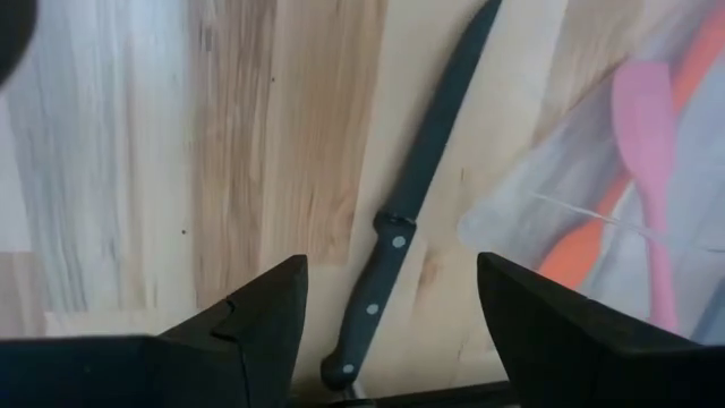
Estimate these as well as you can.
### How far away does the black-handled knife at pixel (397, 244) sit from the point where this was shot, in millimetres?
182 mm, roughly.

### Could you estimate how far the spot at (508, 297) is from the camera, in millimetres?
89 mm.

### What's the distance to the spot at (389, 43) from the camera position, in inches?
That's 6.1 in.

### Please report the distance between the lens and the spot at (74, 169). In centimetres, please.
Around 13.9 cm.

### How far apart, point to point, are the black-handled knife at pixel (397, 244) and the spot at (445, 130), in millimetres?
Somewhere around 59 mm.

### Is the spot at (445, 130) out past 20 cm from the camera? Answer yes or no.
no

